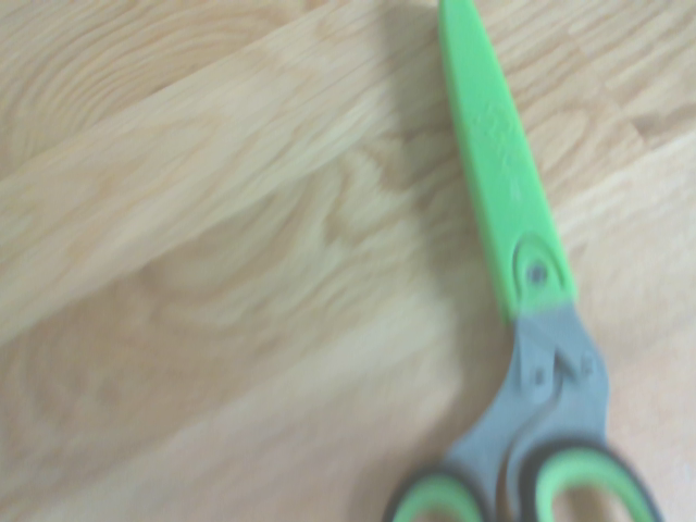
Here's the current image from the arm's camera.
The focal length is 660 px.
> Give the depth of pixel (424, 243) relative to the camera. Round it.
21 centimeters
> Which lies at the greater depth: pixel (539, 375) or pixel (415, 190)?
pixel (415, 190)
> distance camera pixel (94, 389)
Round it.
20 centimeters
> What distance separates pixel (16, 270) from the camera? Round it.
21 centimeters
